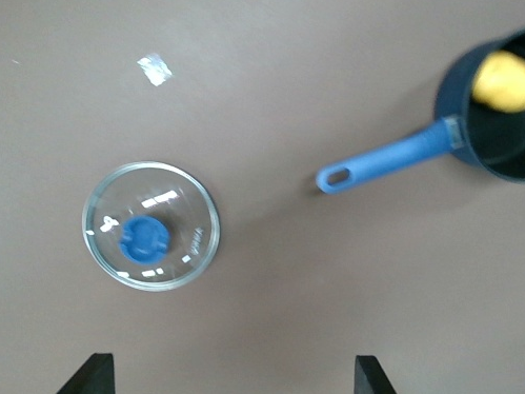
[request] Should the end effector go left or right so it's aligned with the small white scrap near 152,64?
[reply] I'd say left.
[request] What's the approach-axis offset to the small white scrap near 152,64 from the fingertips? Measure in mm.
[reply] I'd say 337 mm.
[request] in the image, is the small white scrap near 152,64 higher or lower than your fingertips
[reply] The small white scrap near 152,64 is higher in the image.
